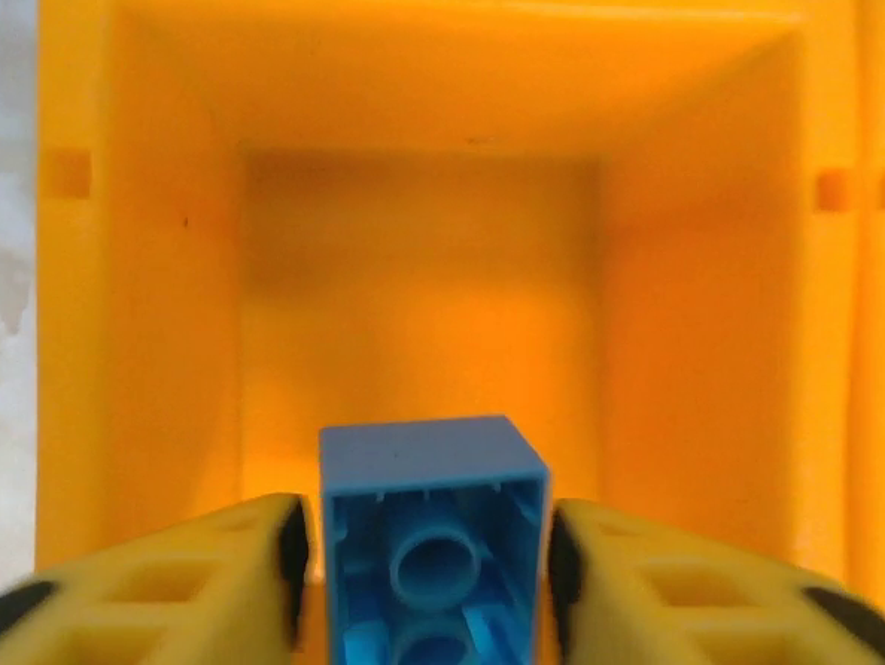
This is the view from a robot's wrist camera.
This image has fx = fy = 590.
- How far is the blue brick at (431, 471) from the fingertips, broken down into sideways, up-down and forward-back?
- Right by 0.0 centimetres, up by 1.4 centimetres, back by 0.3 centimetres
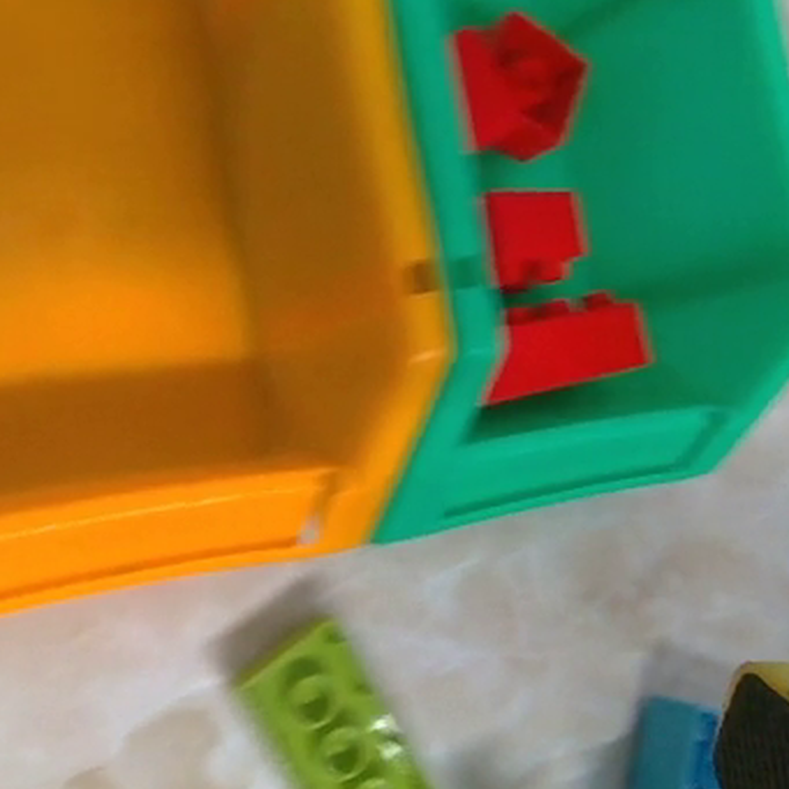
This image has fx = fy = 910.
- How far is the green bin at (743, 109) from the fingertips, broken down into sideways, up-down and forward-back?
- Right by 12.6 centimetres, up by 2.9 centimetres, forward by 17.8 centimetres
